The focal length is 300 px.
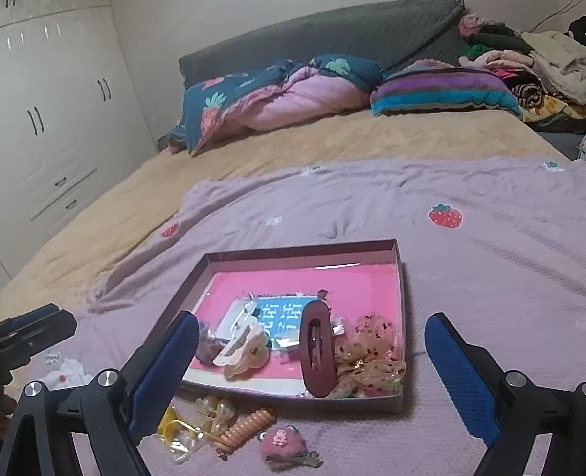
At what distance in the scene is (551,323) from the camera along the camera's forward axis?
22.9cm

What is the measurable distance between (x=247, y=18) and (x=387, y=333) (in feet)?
8.003

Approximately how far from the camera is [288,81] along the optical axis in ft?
4.208

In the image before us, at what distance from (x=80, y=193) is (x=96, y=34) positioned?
60.52 inches

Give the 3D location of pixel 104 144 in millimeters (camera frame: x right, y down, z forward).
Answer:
(-1684, -817, 2186)

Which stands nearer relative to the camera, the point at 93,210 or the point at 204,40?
the point at 93,210

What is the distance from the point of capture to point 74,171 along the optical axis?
1915 millimetres

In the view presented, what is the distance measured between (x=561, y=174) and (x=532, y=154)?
0.142 metres

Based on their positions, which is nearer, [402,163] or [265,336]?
[265,336]

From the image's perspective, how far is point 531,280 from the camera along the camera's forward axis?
11.20 inches

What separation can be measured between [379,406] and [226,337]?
0.202 meters

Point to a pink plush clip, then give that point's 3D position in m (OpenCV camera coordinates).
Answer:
[282, 444], at (-0.011, 0.174, 0.209)

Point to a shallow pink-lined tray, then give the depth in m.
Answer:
(363, 276), 0.393 m

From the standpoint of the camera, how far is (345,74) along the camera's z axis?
1166 millimetres

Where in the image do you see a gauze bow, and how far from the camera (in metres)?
(366, 361), 0.261 metres

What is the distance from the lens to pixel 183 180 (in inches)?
41.90

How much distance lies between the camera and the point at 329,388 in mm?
253

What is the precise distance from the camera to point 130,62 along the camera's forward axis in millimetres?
2262

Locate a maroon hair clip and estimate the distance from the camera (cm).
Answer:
(315, 356), 27.8 cm

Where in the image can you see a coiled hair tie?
(243, 430)

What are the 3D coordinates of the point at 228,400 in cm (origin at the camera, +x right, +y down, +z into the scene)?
(-6.9, 16.8, 27.3)

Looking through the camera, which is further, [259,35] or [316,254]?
[259,35]
